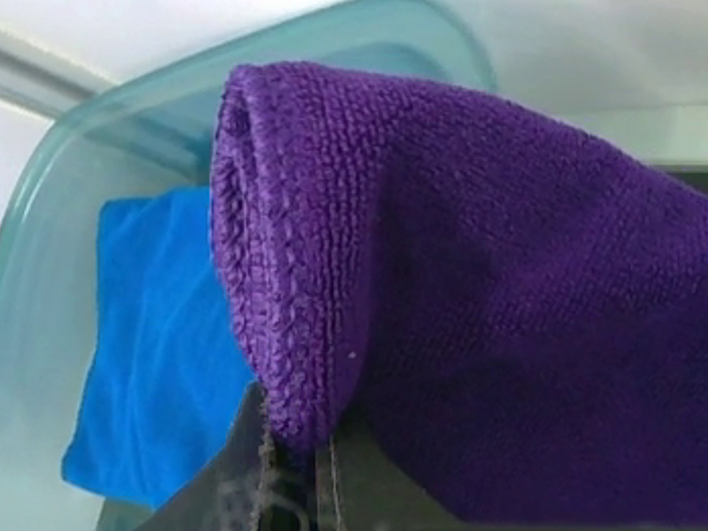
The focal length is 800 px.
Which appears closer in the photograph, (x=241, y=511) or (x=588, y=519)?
(x=241, y=511)

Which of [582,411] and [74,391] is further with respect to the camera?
[74,391]

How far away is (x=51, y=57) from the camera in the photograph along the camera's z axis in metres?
0.437

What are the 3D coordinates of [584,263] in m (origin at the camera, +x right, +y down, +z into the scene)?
(0.039, 0.000, 0.137)

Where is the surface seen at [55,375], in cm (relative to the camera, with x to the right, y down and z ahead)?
(-17.5, 6.5, 46.0)

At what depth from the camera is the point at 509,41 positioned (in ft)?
0.853

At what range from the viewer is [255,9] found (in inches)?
11.63

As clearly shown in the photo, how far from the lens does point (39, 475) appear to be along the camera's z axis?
0.443m

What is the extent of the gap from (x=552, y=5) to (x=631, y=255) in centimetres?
11.8

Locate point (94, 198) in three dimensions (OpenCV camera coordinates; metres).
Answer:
(-0.155, -0.040, 0.475)

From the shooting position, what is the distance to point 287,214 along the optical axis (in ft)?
0.375

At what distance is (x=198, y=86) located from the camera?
358 mm

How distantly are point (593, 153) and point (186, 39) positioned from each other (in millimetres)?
252

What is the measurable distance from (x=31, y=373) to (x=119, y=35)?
204 millimetres

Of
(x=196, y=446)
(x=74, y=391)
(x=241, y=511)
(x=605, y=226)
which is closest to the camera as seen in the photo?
(x=241, y=511)

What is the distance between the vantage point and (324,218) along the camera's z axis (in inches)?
4.53

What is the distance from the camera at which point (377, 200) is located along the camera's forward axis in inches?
4.81

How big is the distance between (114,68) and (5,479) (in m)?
0.235

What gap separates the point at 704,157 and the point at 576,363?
13.8 cm

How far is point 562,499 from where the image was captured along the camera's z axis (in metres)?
0.141

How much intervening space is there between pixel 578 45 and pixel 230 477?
0.199 meters

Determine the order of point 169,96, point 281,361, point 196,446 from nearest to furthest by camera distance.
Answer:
1. point 281,361
2. point 196,446
3. point 169,96

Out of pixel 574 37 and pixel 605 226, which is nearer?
pixel 605 226
